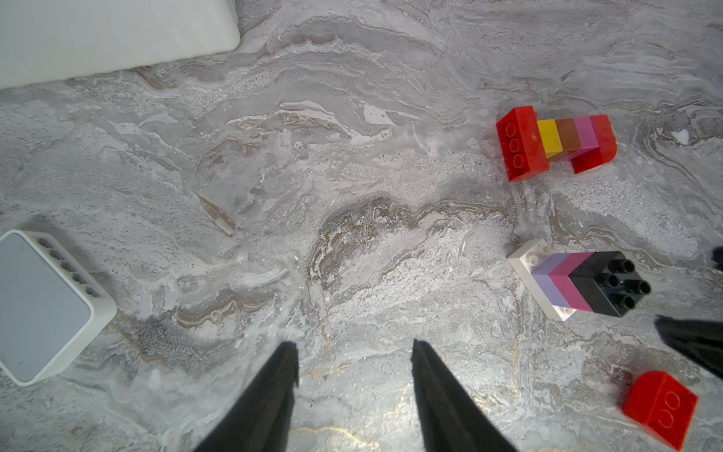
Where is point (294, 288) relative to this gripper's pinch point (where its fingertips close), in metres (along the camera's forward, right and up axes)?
(0.140, -0.057, -0.014)

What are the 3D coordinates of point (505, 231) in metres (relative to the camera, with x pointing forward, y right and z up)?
(0.259, 0.154, -0.016)

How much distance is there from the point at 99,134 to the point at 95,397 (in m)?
0.222

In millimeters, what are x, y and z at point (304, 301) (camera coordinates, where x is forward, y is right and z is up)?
(234, -48, -75)

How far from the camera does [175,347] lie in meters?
0.220

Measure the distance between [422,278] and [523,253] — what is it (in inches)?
3.91

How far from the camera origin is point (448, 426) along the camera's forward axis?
0.065 meters

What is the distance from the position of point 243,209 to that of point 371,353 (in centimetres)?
17.5

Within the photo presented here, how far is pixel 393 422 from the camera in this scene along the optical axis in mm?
222

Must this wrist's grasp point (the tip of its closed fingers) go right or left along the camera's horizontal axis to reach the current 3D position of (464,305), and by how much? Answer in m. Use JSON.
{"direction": "right", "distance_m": 0.105}

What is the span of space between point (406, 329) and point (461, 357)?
5.6 cm

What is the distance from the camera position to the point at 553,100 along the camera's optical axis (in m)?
0.290

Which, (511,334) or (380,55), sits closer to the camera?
(511,334)

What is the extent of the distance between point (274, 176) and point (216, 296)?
0.117 metres

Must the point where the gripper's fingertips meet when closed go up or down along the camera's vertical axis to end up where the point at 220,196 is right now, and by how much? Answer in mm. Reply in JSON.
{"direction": "up", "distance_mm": 67}

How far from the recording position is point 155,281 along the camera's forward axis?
8.96 inches

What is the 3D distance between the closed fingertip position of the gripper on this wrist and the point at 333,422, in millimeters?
173

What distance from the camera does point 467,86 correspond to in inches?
11.26

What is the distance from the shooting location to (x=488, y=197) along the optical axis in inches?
10.38

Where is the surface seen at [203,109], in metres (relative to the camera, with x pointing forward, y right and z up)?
(0.260, -0.156, 0.101)

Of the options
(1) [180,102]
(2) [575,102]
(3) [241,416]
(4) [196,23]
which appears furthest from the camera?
(2) [575,102]

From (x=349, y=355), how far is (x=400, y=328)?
5.2 cm

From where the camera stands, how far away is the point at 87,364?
21.4cm

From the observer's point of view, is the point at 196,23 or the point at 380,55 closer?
the point at 196,23

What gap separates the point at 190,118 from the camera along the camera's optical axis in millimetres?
257

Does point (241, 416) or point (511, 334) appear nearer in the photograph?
point (241, 416)

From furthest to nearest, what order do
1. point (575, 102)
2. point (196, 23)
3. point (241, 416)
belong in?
point (575, 102) > point (196, 23) > point (241, 416)
